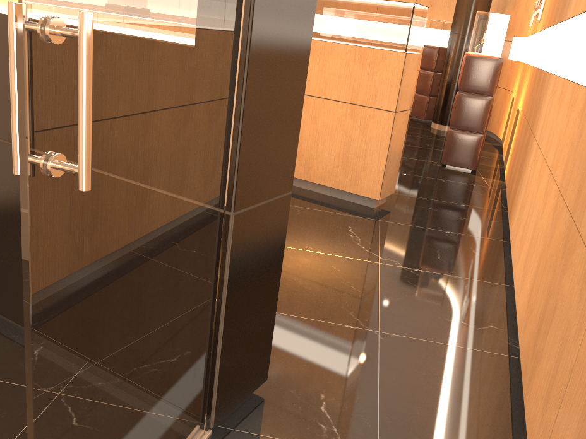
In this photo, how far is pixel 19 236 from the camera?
250 centimetres

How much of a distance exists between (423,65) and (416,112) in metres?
0.95

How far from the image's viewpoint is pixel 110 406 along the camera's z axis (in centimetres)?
145

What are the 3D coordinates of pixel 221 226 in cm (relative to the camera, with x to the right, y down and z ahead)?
(-24, 2, 188)

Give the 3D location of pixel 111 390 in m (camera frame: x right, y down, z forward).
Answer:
(-0.46, 0.44, 1.44)

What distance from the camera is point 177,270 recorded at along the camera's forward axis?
64.8 inches

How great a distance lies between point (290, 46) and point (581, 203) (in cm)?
133

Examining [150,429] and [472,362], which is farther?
[472,362]

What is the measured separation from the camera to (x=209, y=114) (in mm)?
1614

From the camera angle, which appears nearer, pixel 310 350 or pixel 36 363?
pixel 36 363

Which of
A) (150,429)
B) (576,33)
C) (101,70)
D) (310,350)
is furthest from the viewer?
(576,33)

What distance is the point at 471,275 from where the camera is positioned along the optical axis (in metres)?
4.06

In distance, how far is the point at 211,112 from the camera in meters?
1.62

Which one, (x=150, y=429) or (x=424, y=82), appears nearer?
(x=150, y=429)

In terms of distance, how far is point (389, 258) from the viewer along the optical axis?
13.7ft

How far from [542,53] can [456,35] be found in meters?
4.76

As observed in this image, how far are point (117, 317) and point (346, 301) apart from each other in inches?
86.3

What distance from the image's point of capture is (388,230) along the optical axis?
4783mm

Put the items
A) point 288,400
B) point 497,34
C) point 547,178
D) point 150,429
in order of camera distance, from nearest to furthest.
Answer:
point 150,429 → point 288,400 → point 547,178 → point 497,34

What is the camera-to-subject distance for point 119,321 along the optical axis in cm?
140

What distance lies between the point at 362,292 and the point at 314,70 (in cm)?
253

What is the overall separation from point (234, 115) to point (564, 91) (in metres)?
2.56

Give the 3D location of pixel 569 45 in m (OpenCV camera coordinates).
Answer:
(1.86, -1.17, 3.73)
